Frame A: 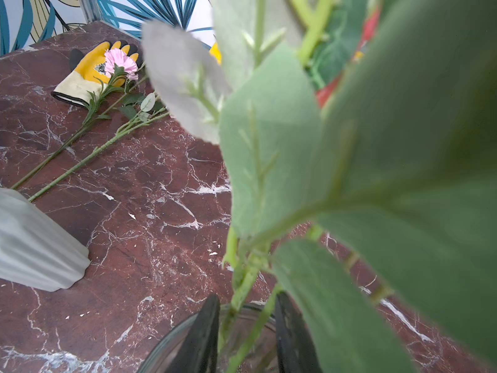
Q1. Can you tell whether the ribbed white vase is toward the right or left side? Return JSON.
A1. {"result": "left"}

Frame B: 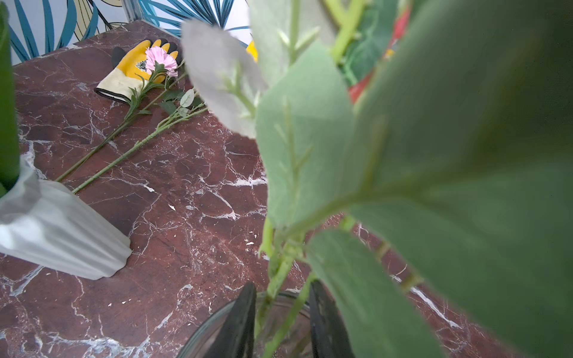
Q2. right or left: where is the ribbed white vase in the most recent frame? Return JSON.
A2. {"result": "left"}

